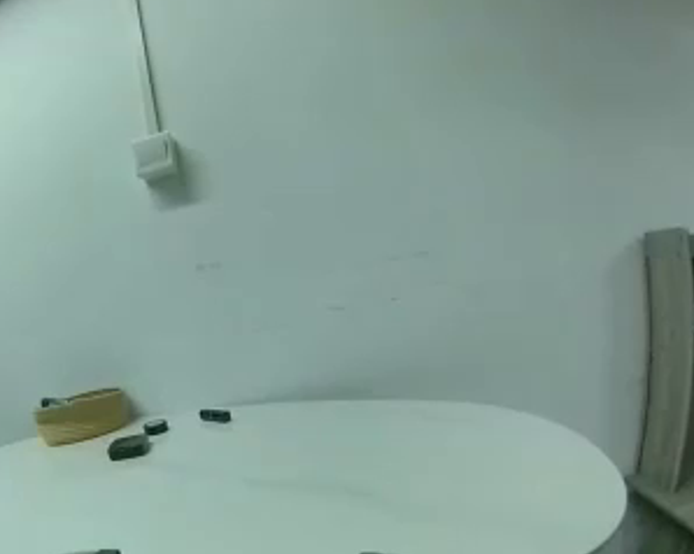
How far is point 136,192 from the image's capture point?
731 mm

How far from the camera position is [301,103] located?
79.2 centimetres

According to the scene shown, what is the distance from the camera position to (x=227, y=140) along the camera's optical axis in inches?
30.15

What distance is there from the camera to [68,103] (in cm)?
73.0

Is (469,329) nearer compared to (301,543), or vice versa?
(301,543)

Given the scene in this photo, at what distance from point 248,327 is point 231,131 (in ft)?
1.446

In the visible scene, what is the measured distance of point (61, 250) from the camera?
0.694m

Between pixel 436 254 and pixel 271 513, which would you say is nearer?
pixel 271 513

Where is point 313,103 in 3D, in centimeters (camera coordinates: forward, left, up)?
(79.5, 5.8, 38.6)

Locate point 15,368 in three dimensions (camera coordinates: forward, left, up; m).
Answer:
(0.642, 0.872, -0.199)

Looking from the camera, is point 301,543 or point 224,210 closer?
point 301,543

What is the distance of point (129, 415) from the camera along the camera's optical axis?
64.7 cm

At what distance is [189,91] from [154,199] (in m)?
0.272

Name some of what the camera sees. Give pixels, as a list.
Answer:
- tabletop (294,473)

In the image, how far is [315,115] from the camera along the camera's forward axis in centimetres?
79.3

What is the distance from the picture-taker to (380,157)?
0.800m

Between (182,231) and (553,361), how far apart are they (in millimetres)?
887

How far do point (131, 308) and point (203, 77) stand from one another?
0.573 meters
